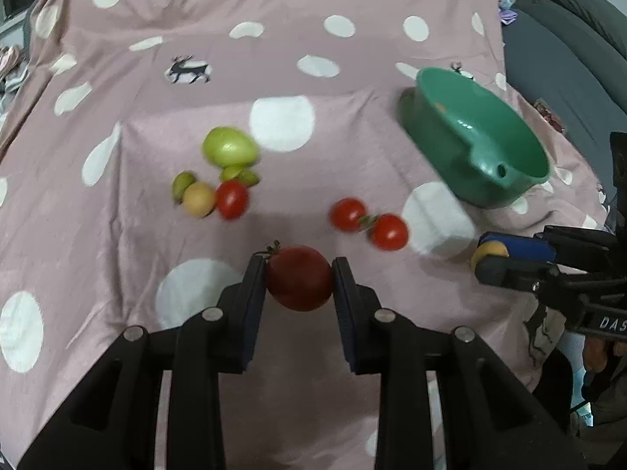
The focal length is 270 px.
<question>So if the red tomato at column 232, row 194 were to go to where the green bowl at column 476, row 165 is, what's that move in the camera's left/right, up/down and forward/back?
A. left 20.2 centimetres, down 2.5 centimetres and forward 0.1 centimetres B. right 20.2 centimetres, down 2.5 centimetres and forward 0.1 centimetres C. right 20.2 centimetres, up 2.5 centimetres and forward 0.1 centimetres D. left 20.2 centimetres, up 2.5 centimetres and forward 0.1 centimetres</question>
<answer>C</answer>
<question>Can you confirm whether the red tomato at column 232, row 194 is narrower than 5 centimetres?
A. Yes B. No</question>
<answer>A</answer>
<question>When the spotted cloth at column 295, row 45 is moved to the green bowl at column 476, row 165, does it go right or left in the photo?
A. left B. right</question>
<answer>B</answer>
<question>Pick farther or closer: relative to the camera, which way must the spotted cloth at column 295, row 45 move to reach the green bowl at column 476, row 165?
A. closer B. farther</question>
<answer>A</answer>
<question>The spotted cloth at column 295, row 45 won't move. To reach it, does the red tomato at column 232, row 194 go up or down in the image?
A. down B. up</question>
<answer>B</answer>
